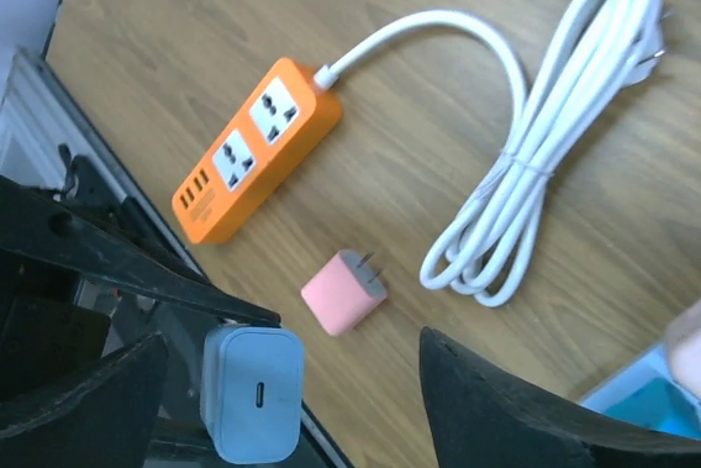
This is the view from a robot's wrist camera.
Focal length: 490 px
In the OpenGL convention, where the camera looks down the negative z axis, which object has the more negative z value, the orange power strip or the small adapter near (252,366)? the orange power strip
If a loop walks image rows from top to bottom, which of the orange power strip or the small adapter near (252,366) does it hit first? the orange power strip
